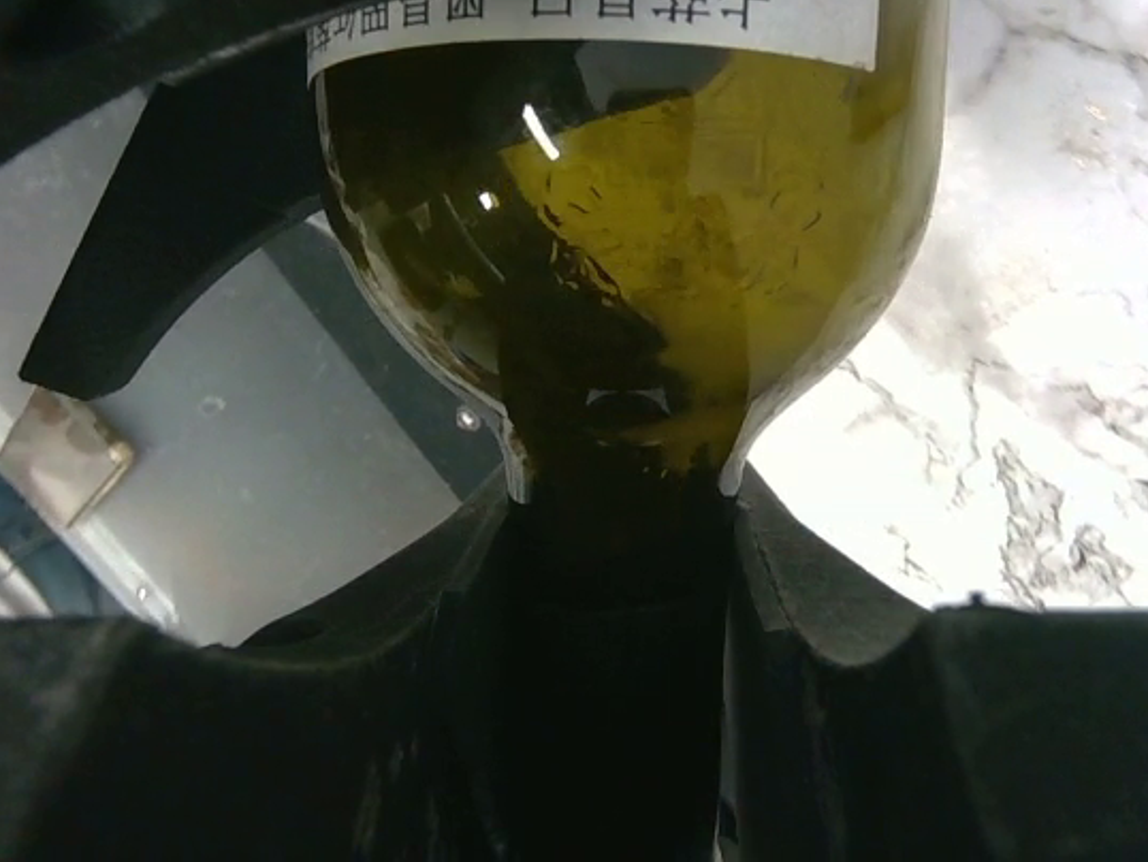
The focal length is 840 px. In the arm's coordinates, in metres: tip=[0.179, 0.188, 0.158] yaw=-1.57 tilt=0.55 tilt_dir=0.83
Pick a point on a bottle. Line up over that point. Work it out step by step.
Bottle: at (630, 222)
Spot straight below the gripper: (839, 212)
Error right in the picture ≈ 0.022 m, ignoring height (the point only appears left of the landing spot because of the viewpoint)
Error up in the picture ≈ 0.062 m
Picture right, in the arm's axes = (cos(yaw), sin(yaw)) = (cos(-1.57), sin(-1.57)) = (0.001, -1.000)
Picture up, in the arm's axes = (-sin(yaw), cos(yaw)) = (1.000, 0.001)
Move = error right * picture right + error up * picture up = 0.022 * (0.001, -1.000) + 0.062 * (1.000, 0.001) = (0.062, -0.022) m
Target = tip + move = (0.179, 0.188) + (0.062, -0.022) = (0.241, 0.166) m
Distance to move = sqrt(0.062^2 + (-0.022)^2) = 0.066 m
Lined up before the move (within 0.02 m)? 0.066 >= 0.02, so no
